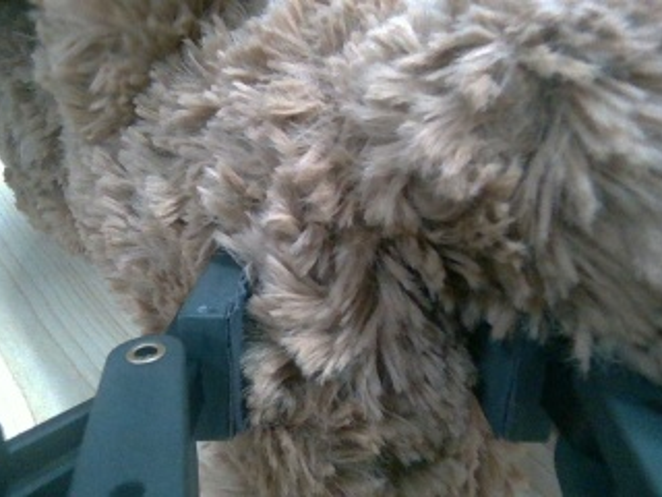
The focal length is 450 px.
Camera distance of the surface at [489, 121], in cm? 6.6 centimetres
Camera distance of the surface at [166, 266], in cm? 9.5 centimetres
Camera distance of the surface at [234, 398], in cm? 7.6 centimetres
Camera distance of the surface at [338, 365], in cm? 7.5 centimetres
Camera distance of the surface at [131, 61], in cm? 9.9 centimetres
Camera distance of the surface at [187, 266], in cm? 9.3 centimetres
